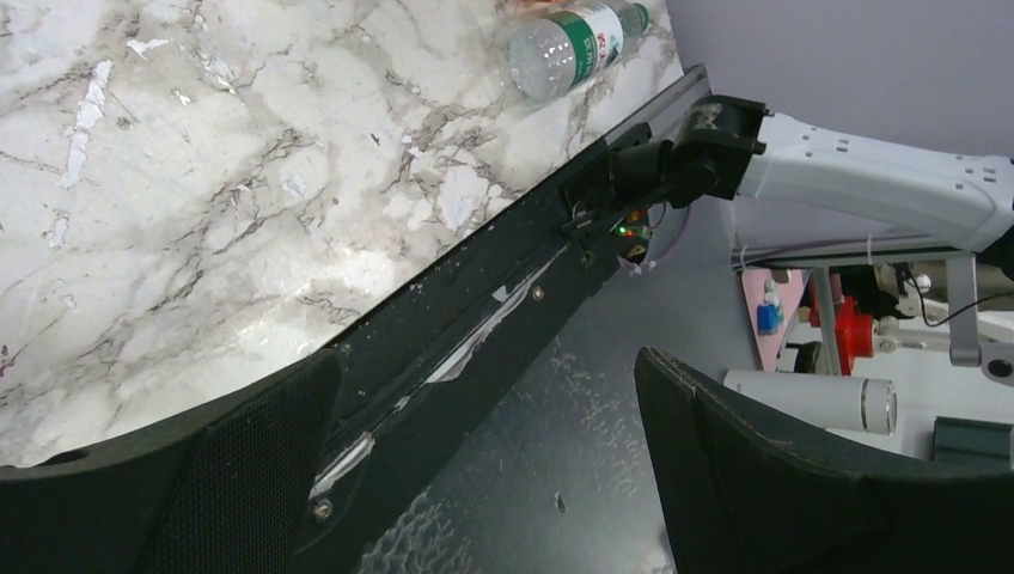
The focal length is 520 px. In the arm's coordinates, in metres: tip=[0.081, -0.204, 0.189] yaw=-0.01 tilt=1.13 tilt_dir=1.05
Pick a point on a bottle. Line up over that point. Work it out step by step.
Bottle: pixel (568, 44)
Where the gripper would land: (243, 336)
Gap right in the picture ≈ 0.213 m
Gap up in the picture ≈ 0.219 m
Picture right, in the arm's axes = (cos(yaw), sin(yaw)) = (cos(-0.01), sin(-0.01)) = (1.000, -0.010)
Picture up, in the arm's axes = (-sin(yaw), cos(yaw)) = (0.010, 1.000)
Move = gap right × picture right + gap up × picture up = 0.213 × (1.000, -0.010) + 0.219 × (0.010, 1.000) = (0.215, 0.217) m
Target = tip + move = (0.081, -0.204) + (0.215, 0.217) = (0.296, 0.013) m
Length of the move = √(0.215² + 0.217²) = 0.305 m
Lined up already (within 0.02 m)? 0.305 ≥ 0.02, so no
